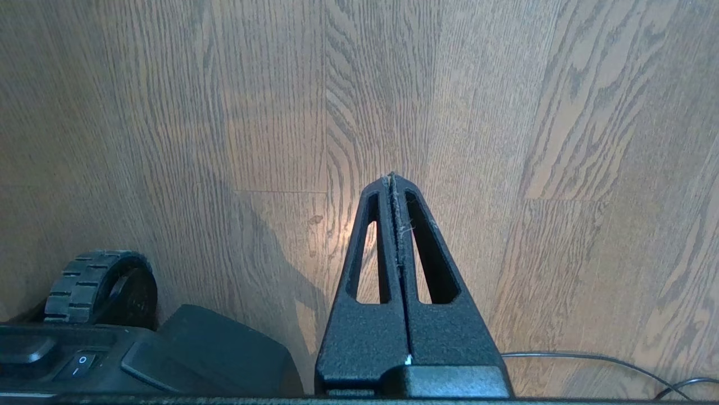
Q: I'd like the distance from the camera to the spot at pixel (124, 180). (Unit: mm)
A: roughly 470 mm
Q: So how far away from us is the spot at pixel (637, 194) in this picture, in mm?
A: roughly 464 mm
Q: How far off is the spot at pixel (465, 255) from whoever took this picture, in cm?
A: roughly 50.1 cm
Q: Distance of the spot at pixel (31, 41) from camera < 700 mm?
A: yes
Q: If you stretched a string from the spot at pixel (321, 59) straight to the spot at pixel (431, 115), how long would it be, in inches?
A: roughly 5.6 in
